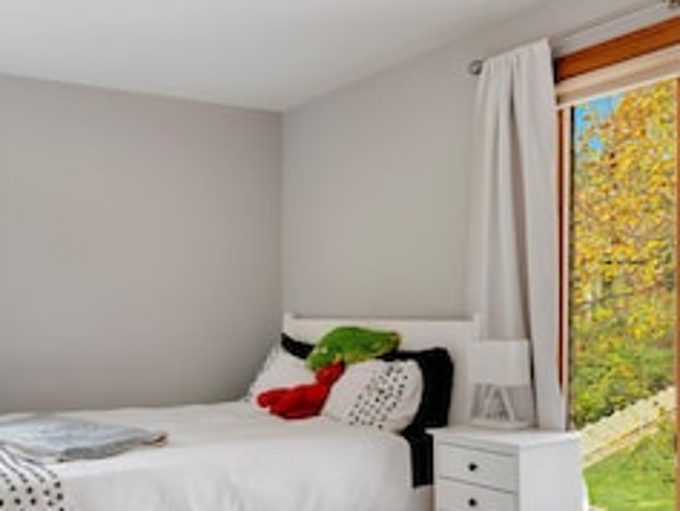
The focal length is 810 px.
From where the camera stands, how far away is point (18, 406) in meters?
4.27

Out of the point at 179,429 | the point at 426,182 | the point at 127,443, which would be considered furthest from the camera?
the point at 426,182

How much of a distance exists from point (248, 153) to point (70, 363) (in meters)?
1.79

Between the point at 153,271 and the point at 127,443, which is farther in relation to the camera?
the point at 153,271

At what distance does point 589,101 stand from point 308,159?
6.27 feet

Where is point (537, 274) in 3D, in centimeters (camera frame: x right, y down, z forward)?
(81, 10, 361)

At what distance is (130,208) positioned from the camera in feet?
15.7

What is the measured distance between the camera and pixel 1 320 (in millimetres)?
4258

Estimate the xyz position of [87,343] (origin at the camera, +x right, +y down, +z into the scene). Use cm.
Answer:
(-150, 52, 455)

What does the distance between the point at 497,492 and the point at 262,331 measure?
2.40 metres

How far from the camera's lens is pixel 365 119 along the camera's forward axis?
4728 millimetres

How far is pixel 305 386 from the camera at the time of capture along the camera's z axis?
4165 millimetres

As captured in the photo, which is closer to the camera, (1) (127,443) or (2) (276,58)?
(1) (127,443)

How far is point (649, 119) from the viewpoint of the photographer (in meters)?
3.54

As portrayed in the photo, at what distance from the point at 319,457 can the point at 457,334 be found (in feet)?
3.31

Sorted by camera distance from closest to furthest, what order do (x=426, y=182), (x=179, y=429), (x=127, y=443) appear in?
1. (x=127, y=443)
2. (x=179, y=429)
3. (x=426, y=182)

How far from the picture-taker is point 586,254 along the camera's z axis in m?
3.71

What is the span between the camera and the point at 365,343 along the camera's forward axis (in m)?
4.16

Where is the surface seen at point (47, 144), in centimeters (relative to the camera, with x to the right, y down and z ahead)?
(-169, -63, 449)

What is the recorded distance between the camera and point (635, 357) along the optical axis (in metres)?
3.49

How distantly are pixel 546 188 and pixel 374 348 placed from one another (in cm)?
113

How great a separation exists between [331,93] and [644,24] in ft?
6.63

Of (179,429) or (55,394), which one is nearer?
(179,429)
